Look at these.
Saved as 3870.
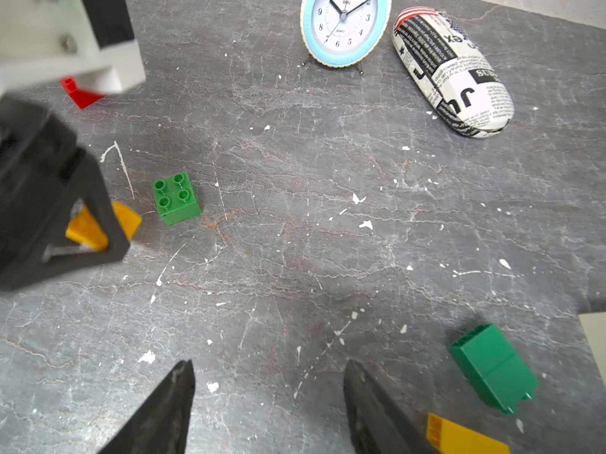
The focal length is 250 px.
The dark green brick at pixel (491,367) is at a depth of 18.3 cm.
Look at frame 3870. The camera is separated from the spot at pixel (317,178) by 24.0 cm.
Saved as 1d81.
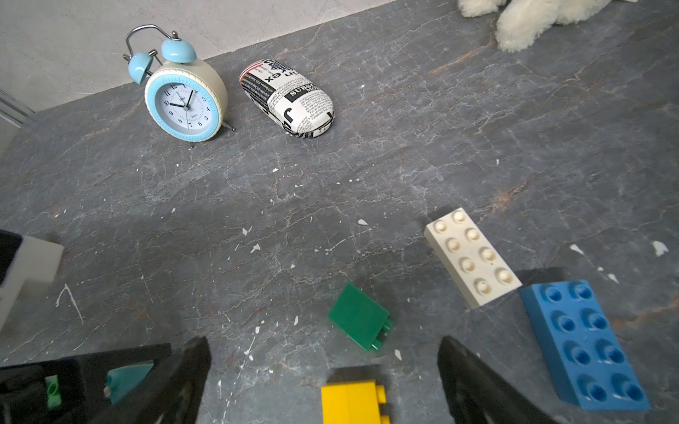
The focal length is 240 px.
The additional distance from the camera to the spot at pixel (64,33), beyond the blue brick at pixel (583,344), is 28.1 cm.
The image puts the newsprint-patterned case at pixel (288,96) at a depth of 27.0 cm.
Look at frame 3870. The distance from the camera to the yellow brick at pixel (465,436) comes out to 16.6 cm.
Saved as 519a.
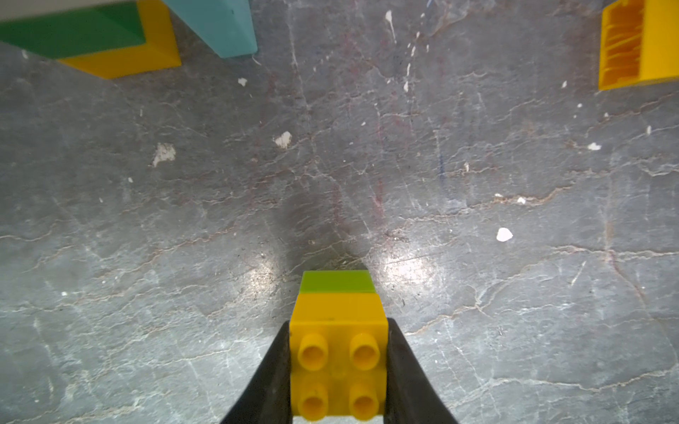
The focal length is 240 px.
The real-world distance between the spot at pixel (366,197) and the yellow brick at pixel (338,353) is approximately 5.9 cm.
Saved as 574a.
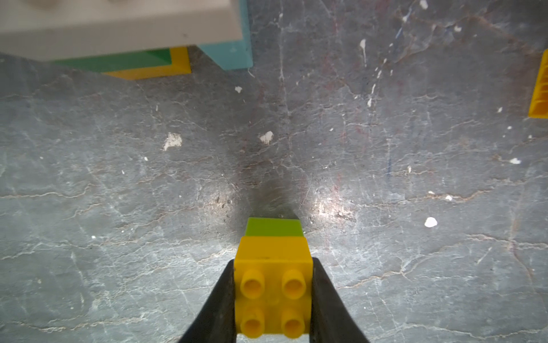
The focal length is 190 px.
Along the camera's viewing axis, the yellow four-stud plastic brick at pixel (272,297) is 7.7 cm out.
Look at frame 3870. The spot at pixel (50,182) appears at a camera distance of 8.7 cm.
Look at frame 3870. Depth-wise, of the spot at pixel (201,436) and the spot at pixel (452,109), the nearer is the spot at pixel (201,436).
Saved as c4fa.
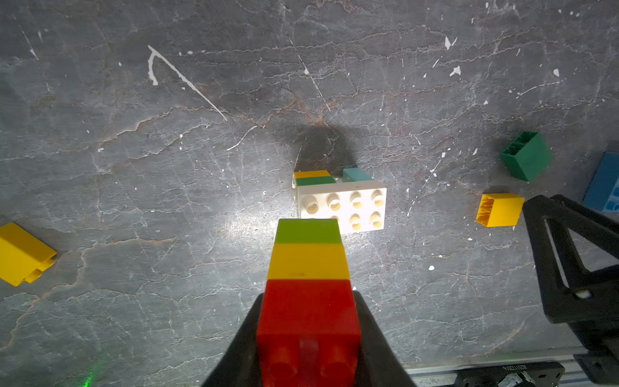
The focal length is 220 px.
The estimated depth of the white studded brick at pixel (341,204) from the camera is 15.2 cm.
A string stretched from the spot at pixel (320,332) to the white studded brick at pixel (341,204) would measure 9.6 cm.
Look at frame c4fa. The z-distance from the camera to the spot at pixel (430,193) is 23.3 cm.
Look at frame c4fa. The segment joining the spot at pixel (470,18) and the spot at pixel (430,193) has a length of 15.1 cm.
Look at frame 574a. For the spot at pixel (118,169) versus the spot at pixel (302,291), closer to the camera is the spot at pixel (302,291).
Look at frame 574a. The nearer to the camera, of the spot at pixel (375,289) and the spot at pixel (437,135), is the spot at pixel (437,135).
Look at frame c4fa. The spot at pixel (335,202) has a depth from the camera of 15.3 cm.
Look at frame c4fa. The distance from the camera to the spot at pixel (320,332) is 6.3 cm.
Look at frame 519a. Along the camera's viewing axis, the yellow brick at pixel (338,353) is 7.3 cm out.
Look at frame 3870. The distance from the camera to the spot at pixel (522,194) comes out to 25.5 cm.
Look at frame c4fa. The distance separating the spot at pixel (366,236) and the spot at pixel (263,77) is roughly 17.8 cm.
